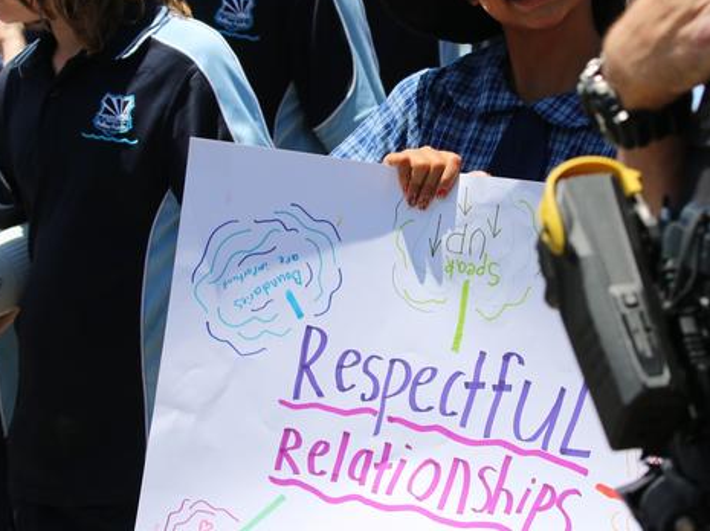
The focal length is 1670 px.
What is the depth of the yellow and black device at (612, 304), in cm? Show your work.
Edges: (581, 157), (640, 449)
Physical span ≈ 35.7 cm
Span in pixels = √((640 − 581)² + (449 − 157)²) = 298 px
Distance = focal length × physical span / span in pixels = 1670 × 35.7 / 298 = 200.1 cm
